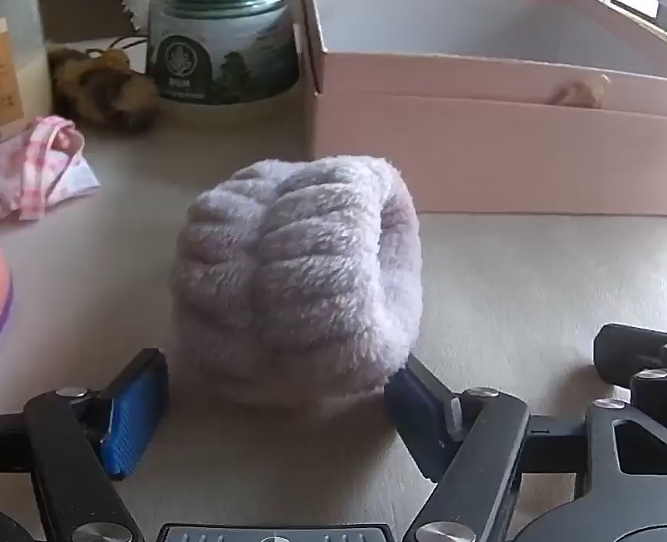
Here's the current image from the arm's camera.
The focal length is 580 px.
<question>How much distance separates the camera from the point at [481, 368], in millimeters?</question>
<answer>180 millimeters</answer>
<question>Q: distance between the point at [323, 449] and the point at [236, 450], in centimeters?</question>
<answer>2.3 centimeters</answer>
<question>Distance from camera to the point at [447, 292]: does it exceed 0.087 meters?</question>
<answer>yes</answer>
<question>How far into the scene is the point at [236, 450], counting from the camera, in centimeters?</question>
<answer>15.2 centimeters</answer>
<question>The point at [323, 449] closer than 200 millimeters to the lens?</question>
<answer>yes</answer>
